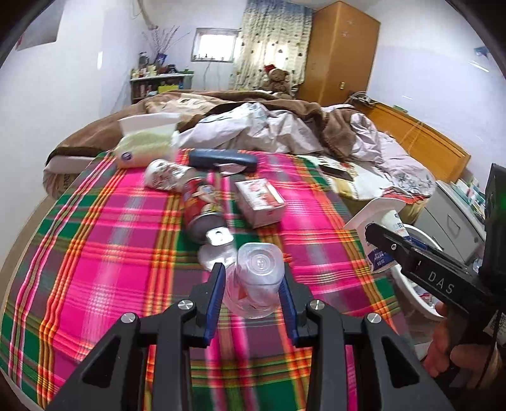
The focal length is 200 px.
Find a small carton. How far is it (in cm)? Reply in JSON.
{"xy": [261, 202], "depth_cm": 26.7}
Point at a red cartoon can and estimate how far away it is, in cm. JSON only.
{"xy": [202, 209], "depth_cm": 21.5}
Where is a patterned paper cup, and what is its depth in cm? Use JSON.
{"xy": [164, 175], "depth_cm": 30.0}
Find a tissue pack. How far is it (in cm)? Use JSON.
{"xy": [145, 149], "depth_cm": 33.0}
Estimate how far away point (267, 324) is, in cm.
17.5
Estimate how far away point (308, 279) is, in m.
0.22
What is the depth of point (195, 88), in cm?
206.8
